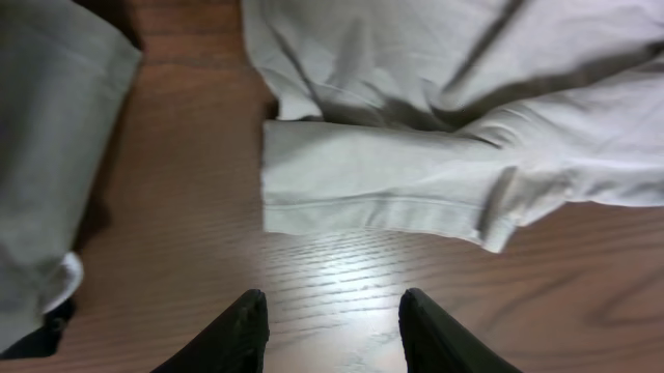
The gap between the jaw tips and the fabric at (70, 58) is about 15.7 cm.
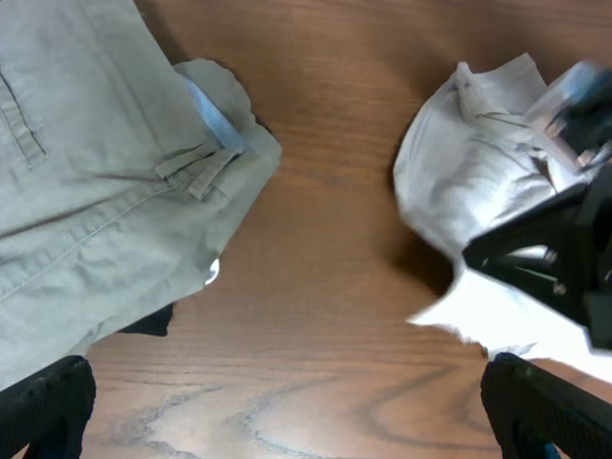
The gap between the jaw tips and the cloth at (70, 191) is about 21.6 cm.
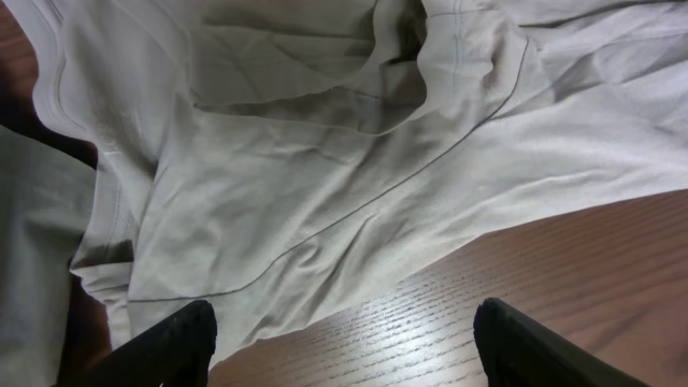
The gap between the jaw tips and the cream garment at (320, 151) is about 11.1 cm.
